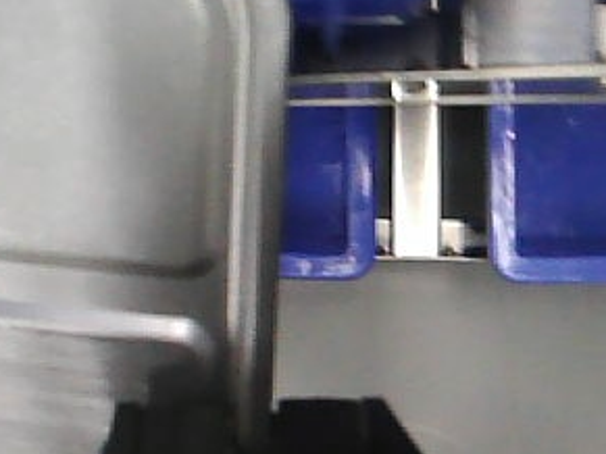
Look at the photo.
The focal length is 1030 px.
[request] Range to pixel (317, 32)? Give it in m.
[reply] Maybe 0.256m.
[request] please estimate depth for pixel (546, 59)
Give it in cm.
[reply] Roughly 26.0cm.
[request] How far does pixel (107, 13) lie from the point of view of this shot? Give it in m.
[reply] 0.127m from the camera.
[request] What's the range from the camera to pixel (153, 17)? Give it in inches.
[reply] I'd estimate 5.0in.
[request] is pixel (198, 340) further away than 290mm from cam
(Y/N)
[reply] N
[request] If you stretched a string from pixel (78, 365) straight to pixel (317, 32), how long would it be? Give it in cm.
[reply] Estimated: 14.2cm.
